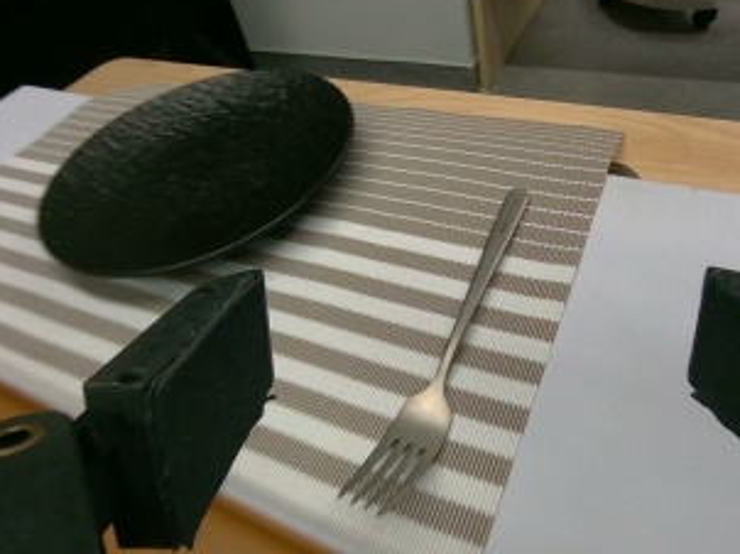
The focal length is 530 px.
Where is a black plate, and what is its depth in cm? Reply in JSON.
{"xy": [192, 170], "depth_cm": 36.2}
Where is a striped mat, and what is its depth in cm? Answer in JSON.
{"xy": [395, 197], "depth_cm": 32.1}
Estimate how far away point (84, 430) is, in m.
0.06
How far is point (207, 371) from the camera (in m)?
0.07
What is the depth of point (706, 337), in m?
0.10
